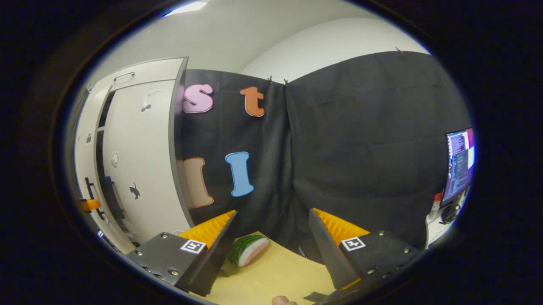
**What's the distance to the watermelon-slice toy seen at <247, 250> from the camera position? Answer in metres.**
0.518 m

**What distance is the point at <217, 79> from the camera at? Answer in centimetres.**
73.5 cm

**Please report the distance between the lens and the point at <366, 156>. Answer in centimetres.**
62.2 cm

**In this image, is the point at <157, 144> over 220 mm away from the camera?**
yes

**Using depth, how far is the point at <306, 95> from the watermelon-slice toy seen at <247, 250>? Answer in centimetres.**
118.6 cm

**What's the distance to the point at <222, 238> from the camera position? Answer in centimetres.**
8.9 cm

